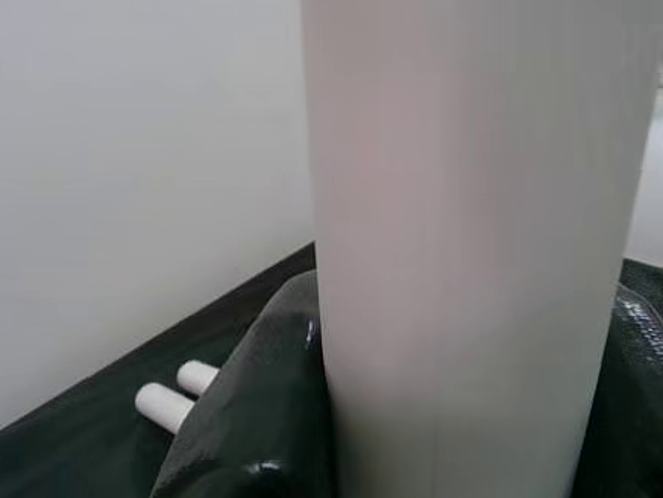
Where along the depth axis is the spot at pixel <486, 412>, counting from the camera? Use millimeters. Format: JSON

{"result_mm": 59}

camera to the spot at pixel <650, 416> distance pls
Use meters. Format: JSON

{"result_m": 0.058}

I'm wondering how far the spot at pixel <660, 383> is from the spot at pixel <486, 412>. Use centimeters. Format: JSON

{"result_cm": 1.8}

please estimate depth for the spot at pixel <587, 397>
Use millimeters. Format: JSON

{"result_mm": 64}

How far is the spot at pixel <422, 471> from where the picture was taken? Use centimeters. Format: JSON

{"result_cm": 6.4}

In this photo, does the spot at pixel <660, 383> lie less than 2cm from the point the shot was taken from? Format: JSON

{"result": false}

